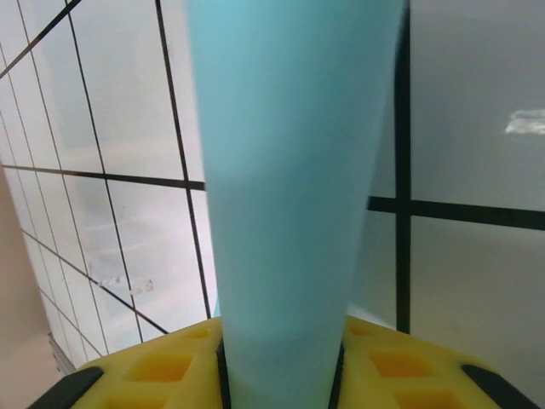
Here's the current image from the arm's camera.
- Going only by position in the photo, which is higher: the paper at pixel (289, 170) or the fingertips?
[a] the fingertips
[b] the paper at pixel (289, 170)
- [b]
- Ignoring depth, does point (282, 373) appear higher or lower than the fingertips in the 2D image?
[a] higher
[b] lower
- [b]
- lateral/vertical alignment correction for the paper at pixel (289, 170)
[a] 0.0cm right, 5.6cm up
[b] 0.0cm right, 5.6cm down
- [a]
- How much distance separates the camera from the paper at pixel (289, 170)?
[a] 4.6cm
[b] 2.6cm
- [a]
